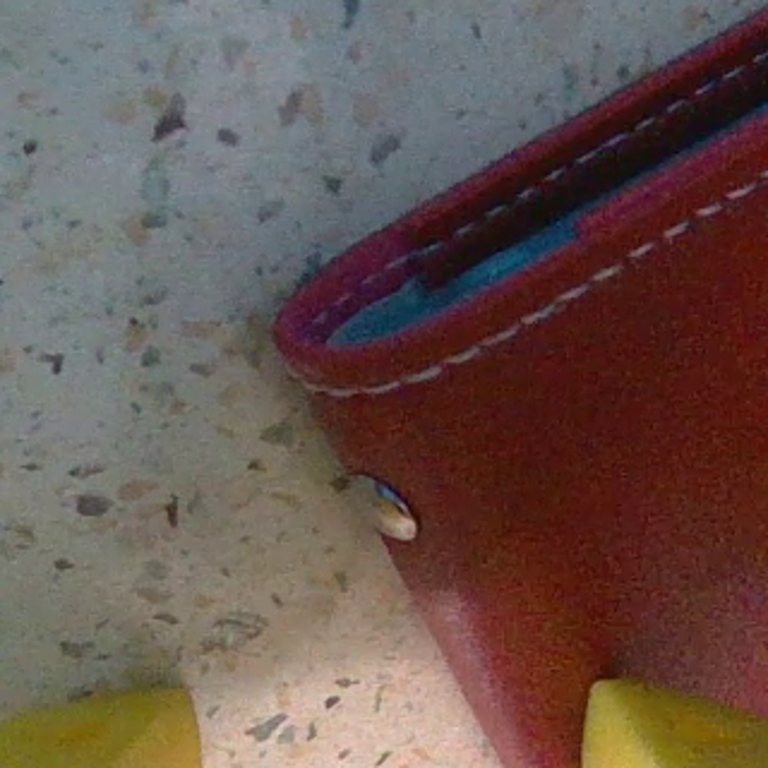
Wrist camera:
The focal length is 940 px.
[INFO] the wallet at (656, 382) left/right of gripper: right
